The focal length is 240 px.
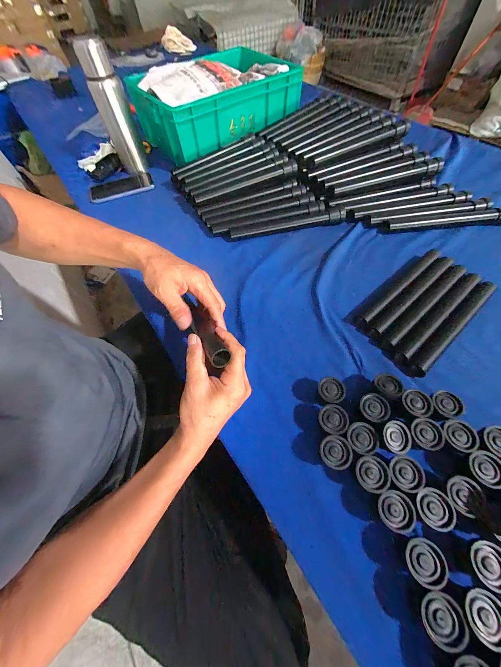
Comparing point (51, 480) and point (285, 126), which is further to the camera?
point (285, 126)

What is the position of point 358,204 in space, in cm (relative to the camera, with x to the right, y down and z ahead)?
(23.4, -28.1, 52.9)

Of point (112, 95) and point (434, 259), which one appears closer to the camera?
point (434, 259)

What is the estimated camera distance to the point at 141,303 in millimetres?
449

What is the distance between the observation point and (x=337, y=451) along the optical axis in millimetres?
280

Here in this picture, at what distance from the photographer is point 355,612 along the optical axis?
22.4cm

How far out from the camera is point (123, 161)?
25.74 inches

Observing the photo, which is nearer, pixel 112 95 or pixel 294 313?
pixel 294 313

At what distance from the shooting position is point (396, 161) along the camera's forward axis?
0.55 m

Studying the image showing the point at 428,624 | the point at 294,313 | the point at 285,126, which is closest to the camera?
the point at 428,624

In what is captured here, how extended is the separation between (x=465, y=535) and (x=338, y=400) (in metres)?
0.18

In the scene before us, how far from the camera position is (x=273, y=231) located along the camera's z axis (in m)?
0.51

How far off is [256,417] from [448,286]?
385mm

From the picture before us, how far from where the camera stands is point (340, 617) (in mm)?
226

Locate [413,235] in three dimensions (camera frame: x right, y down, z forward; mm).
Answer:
(330, -198, 491)

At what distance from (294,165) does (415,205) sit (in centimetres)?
27.4

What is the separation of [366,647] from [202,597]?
0.774 ft

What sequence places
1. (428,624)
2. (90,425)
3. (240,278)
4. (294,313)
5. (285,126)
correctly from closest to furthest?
(428,624) < (90,425) < (294,313) < (240,278) < (285,126)

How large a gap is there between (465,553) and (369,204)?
0.58 m

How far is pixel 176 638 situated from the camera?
299mm

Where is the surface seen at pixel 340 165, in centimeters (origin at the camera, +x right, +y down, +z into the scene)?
(20.8, -38.7, 56.0)

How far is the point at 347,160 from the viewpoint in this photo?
1.842 feet

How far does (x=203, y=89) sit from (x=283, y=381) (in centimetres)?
71.3
